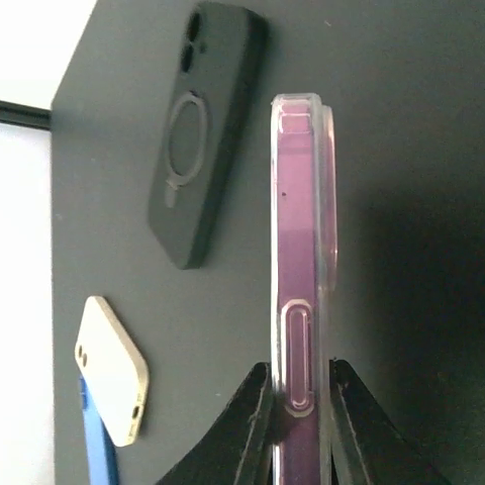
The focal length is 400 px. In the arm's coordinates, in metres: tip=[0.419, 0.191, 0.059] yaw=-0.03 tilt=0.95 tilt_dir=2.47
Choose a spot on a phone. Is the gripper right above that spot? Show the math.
Phone: pixel (110, 363)
Spot straight below the gripper: (417, 351)
Offset right in the image ≈ -0.292 m
Offset up in the image ≈ -0.056 m
Image right, in the arm's axes = (cos(yaw), sin(yaw)) = (cos(-0.03), sin(-0.03)) = (1.000, -0.030)
Image up, in the arm's axes = (-sin(yaw), cos(yaw)) = (0.030, 1.000)
Move = offset right × image right + offset up × image up = -0.292 × (1.000, -0.030) + (-0.056) × (0.030, 1.000) = (-0.294, -0.047) m
Target = tip + move = (0.419, 0.191) + (-0.294, -0.047) = (0.125, 0.144) m
Distance to move = √((-0.294)² + (-0.047)²) = 0.298 m
Lined up (within 0.02 m)? 0.298 ≥ 0.02, so no
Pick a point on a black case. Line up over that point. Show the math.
Black case: pixel (225, 37)
Spot straight below the gripper: (417, 351)
Offset right in the image ≈ -0.098 m
Offset up in the image ≈ 0.145 m
Image right, in the arm's axes = (cos(yaw), sin(yaw)) = (cos(-0.03), sin(-0.03)) = (1.000, -0.030)
Image up, in the arm's axes = (-sin(yaw), cos(yaw)) = (0.030, 1.000)
Move = offset right × image right + offset up × image up = -0.098 × (1.000, -0.030) + 0.145 × (0.030, 1.000) = (-0.094, 0.148) m
Target = tip + move = (0.419, 0.191) + (-0.094, 0.148) = (0.325, 0.339) m
Distance to move = √((-0.094)² + 0.148²) = 0.175 m
Lined up already (within 0.02 m)? 0.175 ≥ 0.02, so no
